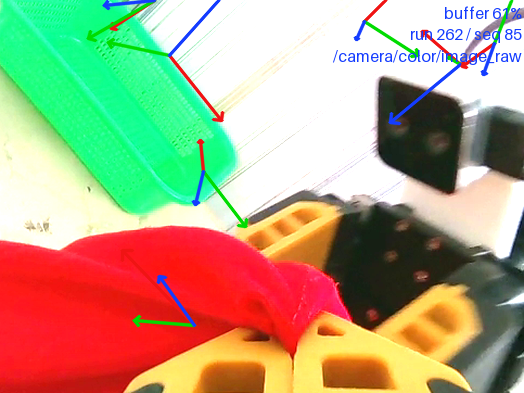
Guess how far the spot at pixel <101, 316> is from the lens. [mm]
108
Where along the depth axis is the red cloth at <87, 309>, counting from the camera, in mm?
109
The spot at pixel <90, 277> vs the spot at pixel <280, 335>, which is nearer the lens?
spot at pixel <280, 335>
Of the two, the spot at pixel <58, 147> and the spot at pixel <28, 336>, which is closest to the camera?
spot at pixel <28, 336>
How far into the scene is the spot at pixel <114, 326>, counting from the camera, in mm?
107
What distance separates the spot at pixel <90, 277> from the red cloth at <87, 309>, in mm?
10
